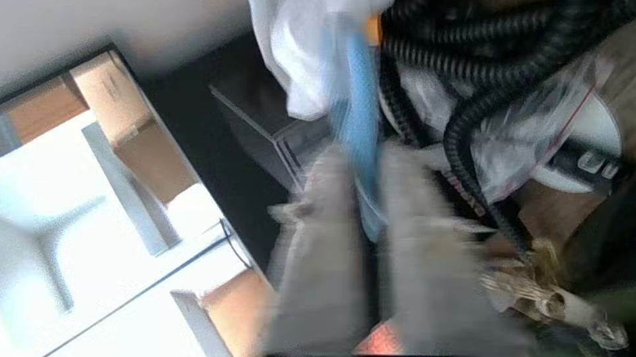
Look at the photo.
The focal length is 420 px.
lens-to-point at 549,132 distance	31.0 cm
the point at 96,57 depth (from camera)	49.5 cm
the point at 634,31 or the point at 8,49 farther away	The point at 8,49
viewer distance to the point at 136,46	50.9 cm
